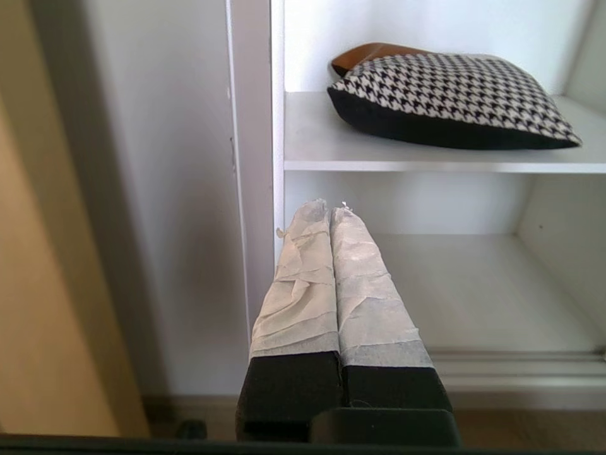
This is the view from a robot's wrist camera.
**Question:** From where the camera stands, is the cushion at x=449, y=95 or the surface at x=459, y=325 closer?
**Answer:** The cushion at x=449, y=95 sits closer.

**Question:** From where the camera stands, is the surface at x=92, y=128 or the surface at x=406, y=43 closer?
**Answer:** The surface at x=92, y=128 sits closer.

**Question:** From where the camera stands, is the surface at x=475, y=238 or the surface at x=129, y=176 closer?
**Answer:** The surface at x=129, y=176 sits closer.

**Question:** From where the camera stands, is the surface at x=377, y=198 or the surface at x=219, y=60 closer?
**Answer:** The surface at x=219, y=60 sits closer.

